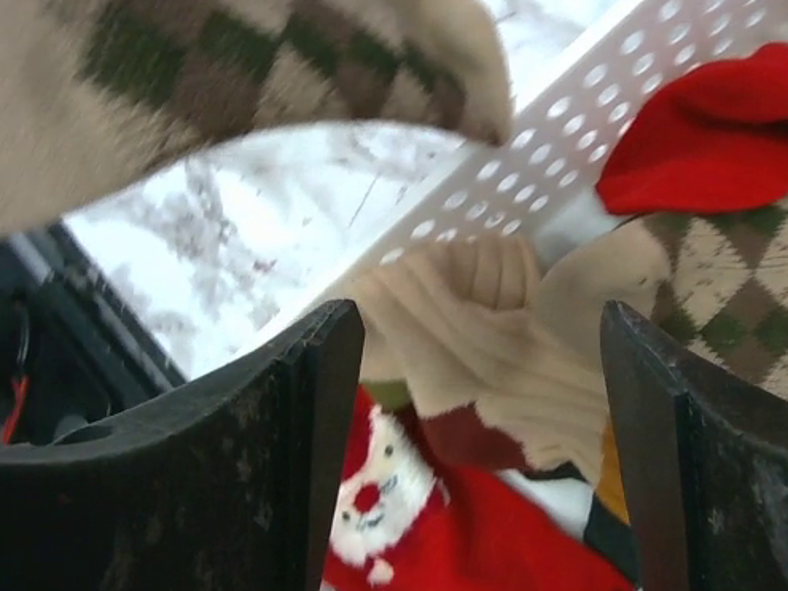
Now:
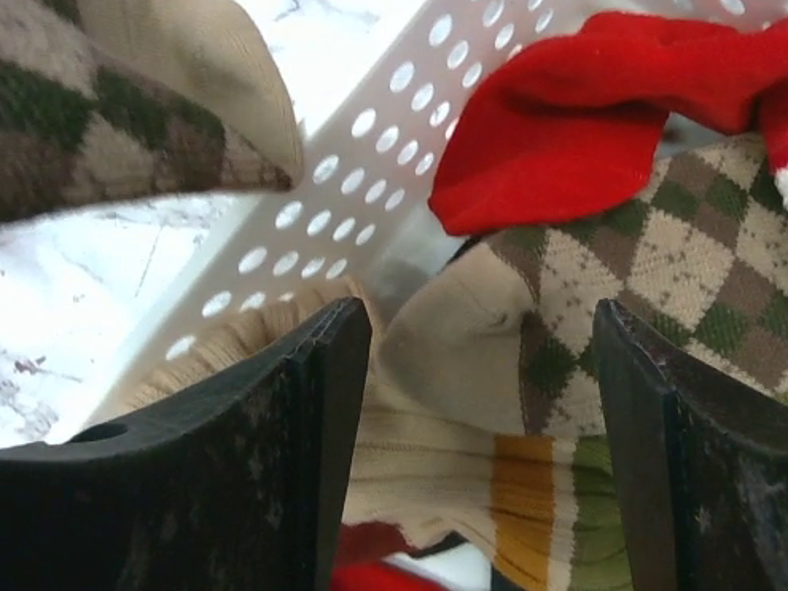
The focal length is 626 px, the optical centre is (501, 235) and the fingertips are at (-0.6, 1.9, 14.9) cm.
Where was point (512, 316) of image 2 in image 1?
[651, 280]
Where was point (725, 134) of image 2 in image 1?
out of view
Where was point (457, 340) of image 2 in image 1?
[600, 293]
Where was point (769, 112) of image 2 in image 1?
out of view
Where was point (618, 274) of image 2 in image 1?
[748, 264]
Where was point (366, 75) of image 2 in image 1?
[567, 71]
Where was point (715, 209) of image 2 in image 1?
out of view
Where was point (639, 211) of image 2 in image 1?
[777, 215]
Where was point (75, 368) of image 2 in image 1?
[295, 274]
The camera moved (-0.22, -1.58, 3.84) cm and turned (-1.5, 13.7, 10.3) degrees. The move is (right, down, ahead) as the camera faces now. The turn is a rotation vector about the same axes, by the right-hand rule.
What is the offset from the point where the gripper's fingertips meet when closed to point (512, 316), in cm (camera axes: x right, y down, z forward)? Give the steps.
In image 1: (651, 280)
Lens distortion: small
Without the rotation = (651, 280) rotated by (1.5, -13.7, -10.3) degrees = (503, 249)
Shift in y = 249 - 316 = -67 px
Pixels from centre = 249 - 235 = 14 px
Depth = (focal length · move down - pixels from centre · move ahead) / shift = (626 · (-1.58) - 14 · 3.84) / (-67) = (-989.08 - 53.76) / (-67) = -1042.84 / (-67) = 15.6 cm
Right of the camera = (x - centre x) · depth / focal length = (512 - 501) · 15.6 / 626 = 0.3 cm
Down from the camera = (y - centre y) · depth / focal length = (316 - 235) · 15.6 / 626 = 2.0 cm
Offset = (right, down, depth) - fingertips = (0.3, 2.0, 15.6) - (-0.6, 1.9, 14.9) = (0.9, 0.1, 0.7) cm
Would the fingertips close on that exact spot? yes
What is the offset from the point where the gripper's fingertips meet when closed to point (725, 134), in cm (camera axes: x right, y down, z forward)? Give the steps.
In image 1: out of view, so can't triangulate
Estimated depth ≈ 18.1 cm
Right of the camera = (x - centre x) · depth / focal length = (725 - 501) · 18.1 / 626 = 6.5 cm
Down from the camera = (y - centre y) · depth / focal length = (134 - 235) · 18.1 / 626 = -2.9 cm
Offset = (right, down, depth) - fingertips = (6.5, -2.9, 18.1) - (-0.6, 1.9, 14.9) = (7.1, -4.8, 3.2) cm
Would the fingertips close on that exact spot? no
